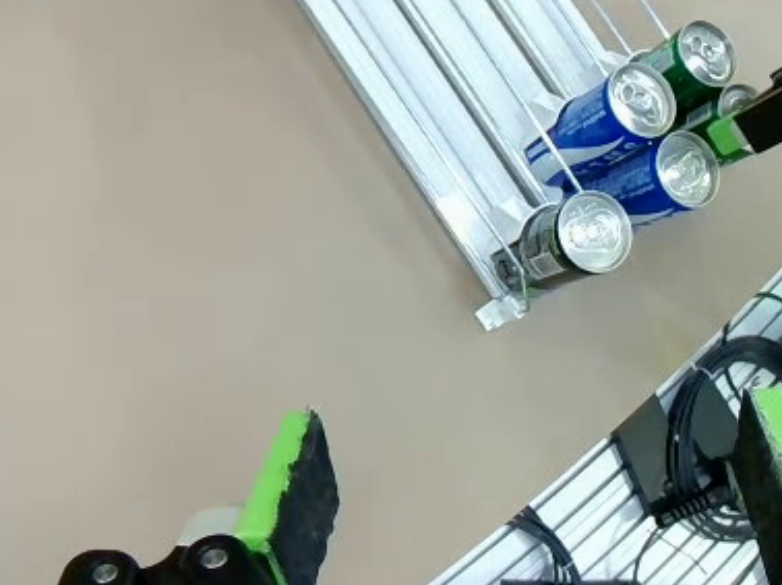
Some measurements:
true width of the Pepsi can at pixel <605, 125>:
5.0 centimetres
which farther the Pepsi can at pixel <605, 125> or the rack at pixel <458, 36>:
the rack
